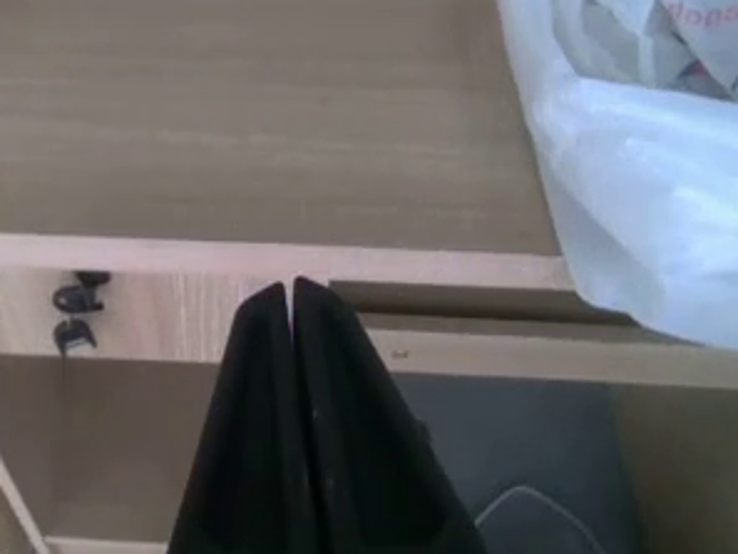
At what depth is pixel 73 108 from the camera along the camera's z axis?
20.08 inches

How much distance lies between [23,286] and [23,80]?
139mm

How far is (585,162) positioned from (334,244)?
0.14 m

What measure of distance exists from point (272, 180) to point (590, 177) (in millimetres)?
173

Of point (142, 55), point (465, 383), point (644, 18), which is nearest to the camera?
point (142, 55)

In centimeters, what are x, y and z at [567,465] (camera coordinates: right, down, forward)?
(27.7, 27.3, 123.0)

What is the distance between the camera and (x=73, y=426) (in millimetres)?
1006

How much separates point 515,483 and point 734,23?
75.4cm

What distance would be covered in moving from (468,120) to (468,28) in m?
0.10

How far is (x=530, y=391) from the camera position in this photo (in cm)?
130.7

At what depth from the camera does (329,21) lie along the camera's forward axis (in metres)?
0.61

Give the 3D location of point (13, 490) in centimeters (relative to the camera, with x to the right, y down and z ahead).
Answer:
(-36.4, 22.0, 78.4)

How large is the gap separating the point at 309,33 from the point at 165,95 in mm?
120

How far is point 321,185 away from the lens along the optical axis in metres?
0.50

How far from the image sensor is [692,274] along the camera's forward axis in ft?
1.40

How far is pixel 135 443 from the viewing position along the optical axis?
1.01 meters

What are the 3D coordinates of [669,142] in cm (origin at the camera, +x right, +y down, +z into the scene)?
(13.7, -6.1, 42.6)

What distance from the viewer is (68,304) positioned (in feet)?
1.57

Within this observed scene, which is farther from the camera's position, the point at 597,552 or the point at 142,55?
the point at 597,552

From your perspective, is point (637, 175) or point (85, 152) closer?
point (637, 175)

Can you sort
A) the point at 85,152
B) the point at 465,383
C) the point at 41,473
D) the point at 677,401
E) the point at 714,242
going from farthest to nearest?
1. the point at 465,383
2. the point at 677,401
3. the point at 41,473
4. the point at 85,152
5. the point at 714,242

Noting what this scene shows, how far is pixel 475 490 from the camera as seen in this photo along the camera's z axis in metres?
1.19

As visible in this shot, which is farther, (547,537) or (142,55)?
(547,537)
